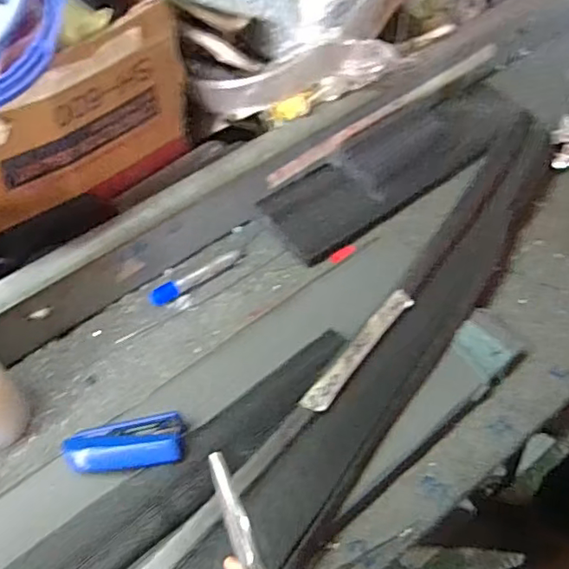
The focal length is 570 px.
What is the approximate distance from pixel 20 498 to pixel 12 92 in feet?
1.19

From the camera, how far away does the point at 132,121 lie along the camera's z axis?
2.228 feet

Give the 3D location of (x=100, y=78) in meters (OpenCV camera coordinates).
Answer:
(-0.188, -0.202, 0.609)

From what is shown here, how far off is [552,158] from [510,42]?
257 millimetres

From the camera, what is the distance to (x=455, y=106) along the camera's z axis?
85.9 cm

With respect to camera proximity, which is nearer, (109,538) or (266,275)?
(109,538)

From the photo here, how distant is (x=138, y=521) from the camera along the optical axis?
48.5 centimetres

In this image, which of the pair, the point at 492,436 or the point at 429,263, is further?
the point at 429,263

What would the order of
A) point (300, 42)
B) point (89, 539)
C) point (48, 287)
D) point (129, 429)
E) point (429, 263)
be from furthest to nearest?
1. point (300, 42)
2. point (429, 263)
3. point (48, 287)
4. point (129, 429)
5. point (89, 539)

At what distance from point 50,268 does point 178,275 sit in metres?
0.15

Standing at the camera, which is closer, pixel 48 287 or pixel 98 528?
pixel 98 528

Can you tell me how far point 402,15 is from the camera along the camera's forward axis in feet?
3.01

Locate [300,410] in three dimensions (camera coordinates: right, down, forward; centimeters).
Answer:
(1.5, 12.0, 51.5)

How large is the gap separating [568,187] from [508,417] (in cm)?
38.3

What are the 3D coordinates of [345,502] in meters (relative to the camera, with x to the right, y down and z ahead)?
(0.056, 0.204, 0.499)

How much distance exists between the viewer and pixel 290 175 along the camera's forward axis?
2.521ft

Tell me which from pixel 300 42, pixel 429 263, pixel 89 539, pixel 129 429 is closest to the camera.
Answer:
pixel 89 539

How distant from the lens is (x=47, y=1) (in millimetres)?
518

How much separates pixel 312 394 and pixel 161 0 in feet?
1.40

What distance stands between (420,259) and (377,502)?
283mm

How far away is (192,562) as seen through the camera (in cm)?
44.4

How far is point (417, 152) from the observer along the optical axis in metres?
0.80

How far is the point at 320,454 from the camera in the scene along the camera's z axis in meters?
0.52
